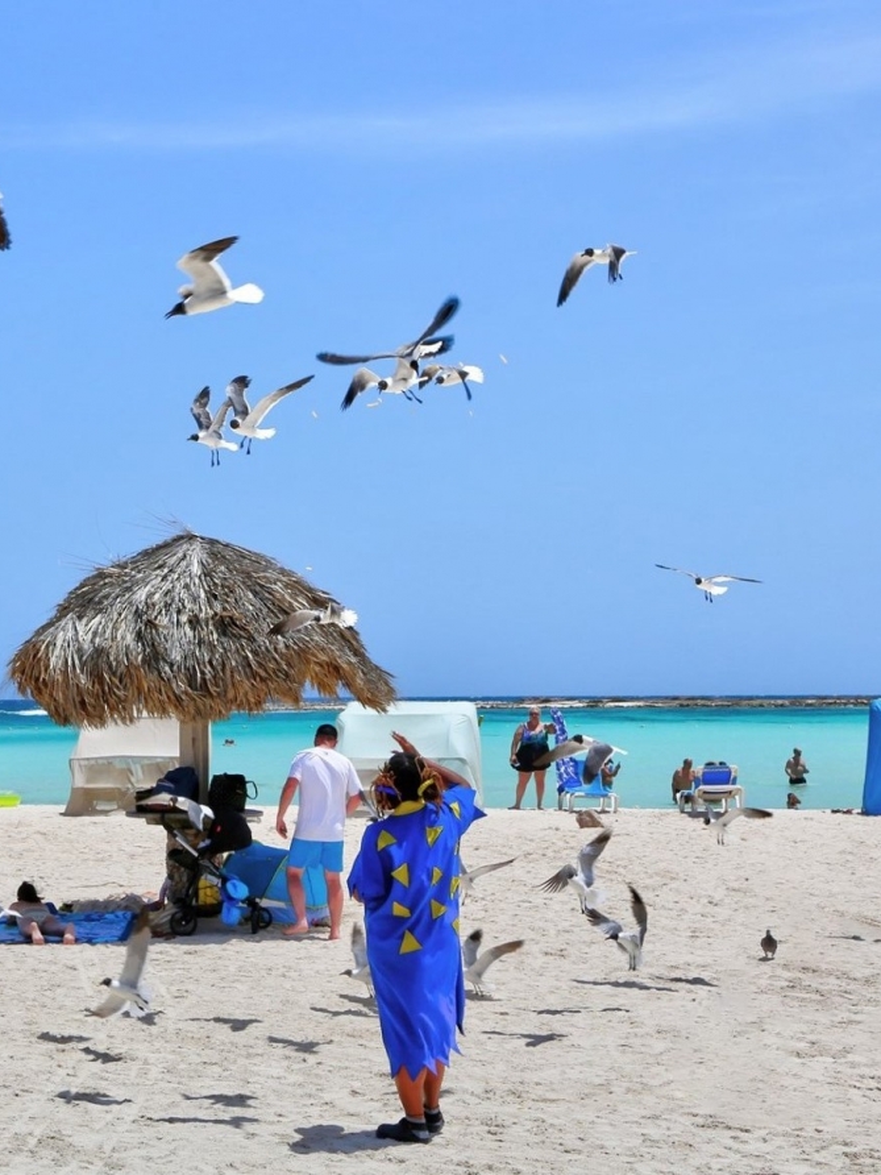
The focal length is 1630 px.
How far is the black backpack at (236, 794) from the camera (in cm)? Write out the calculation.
Edges: (208, 792), (257, 792)
Real span ≈ 32.8 cm
Span in pixels = 257 − 208 = 49 px
Depth = focal length × real span / span in pixels = 1630 × 32.8 / 49 = 1091.1 cm
